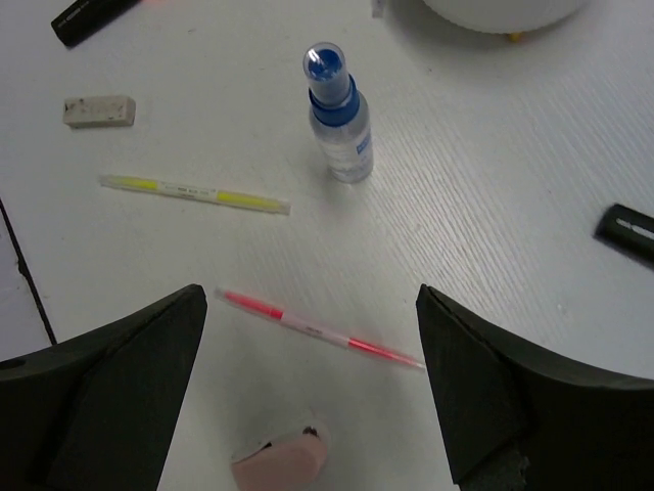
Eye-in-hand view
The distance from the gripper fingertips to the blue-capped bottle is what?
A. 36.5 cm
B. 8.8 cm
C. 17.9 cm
B.
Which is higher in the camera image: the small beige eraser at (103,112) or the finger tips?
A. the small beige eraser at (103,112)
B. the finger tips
A.
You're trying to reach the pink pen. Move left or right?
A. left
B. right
A.
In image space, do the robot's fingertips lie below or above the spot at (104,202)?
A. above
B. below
B.
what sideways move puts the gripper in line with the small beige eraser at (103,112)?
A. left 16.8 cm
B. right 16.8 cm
A.
